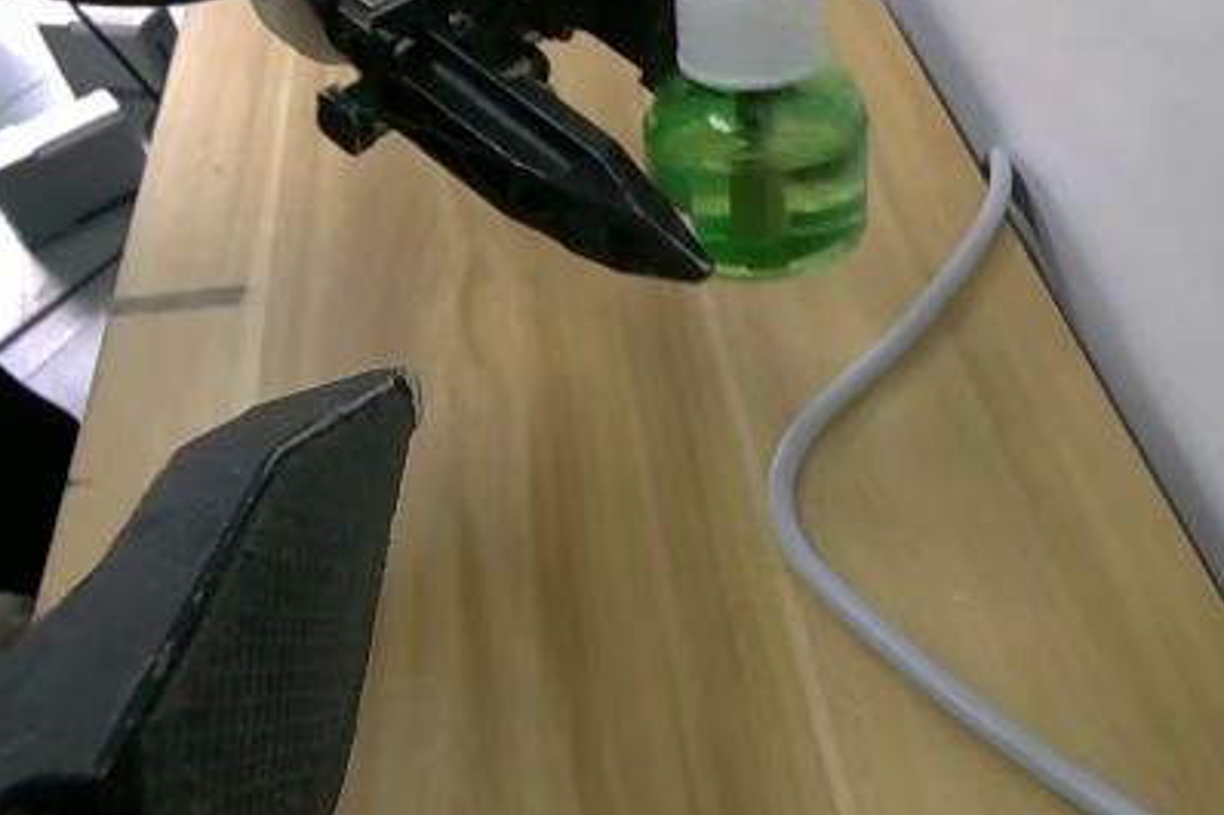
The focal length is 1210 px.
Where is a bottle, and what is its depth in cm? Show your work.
Location: (755, 130)
Opposite edges: (656, 90), (826, 35)
Apparent span = √((826 - 656)² + (90 - 35)²) = 179 px
True span ≈ 3.4 cm
Distance = focal length × true span / apparent span = 1210 × 3.4 / 179 = 23.0 cm
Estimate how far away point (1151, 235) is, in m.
0.309
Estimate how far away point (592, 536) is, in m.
0.311
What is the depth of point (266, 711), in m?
0.071
